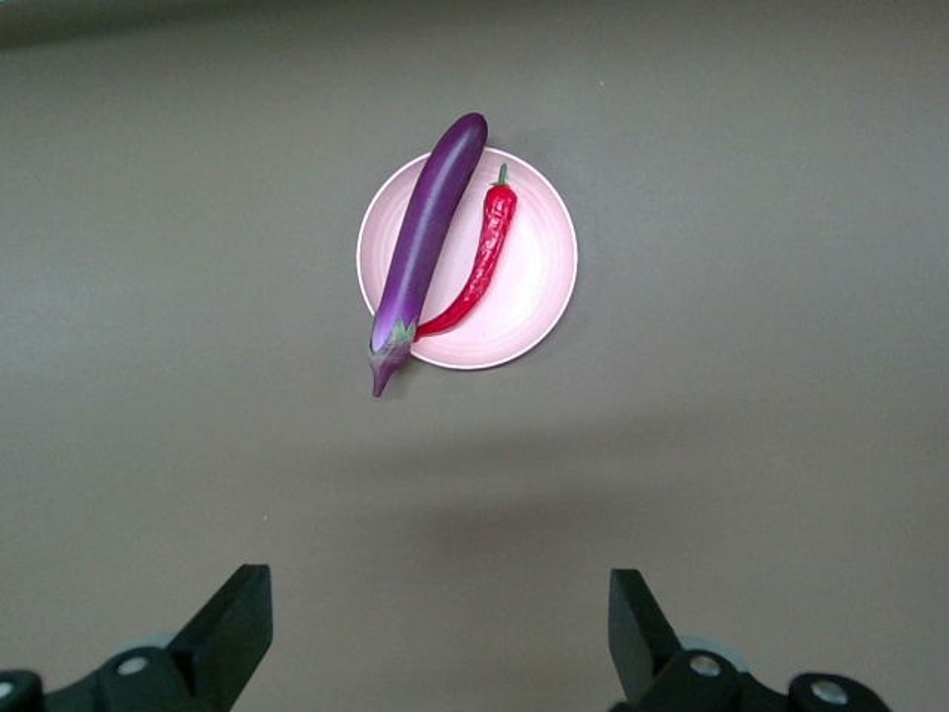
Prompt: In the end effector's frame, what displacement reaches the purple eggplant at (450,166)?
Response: left by 1.4 cm / up by 19.6 cm / forward by 33.0 cm

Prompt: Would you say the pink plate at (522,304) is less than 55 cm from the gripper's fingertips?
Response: yes

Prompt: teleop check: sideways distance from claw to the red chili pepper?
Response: right by 3.0 cm

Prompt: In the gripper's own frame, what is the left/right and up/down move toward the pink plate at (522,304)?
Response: right by 4.9 cm / up by 8.3 cm

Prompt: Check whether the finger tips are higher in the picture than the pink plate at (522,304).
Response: no

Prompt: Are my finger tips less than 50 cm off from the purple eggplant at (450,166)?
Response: yes

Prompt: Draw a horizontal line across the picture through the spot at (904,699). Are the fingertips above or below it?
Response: above

